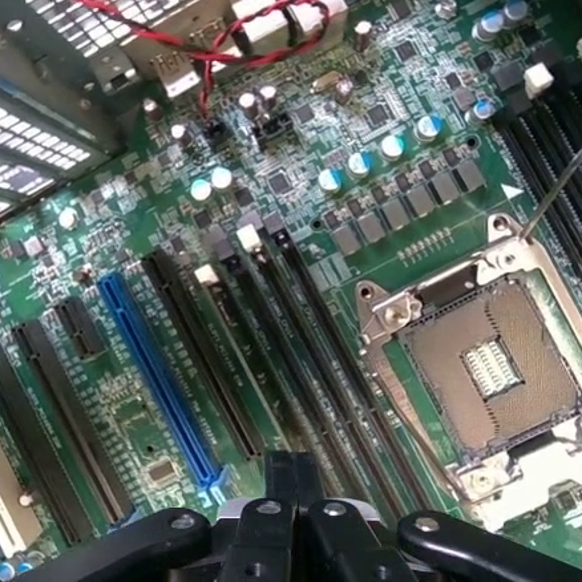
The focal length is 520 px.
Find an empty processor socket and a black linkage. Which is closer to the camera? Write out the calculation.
Empty processor socket: at (501, 383), depth ≈ 20.0 cm
Black linkage: at (277, 536), depth ≈ 8.7 cm
Comparison: 8.7 < 20.0
Answer: black linkage
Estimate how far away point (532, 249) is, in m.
0.20
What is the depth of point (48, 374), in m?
0.21
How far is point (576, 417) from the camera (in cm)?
19.6
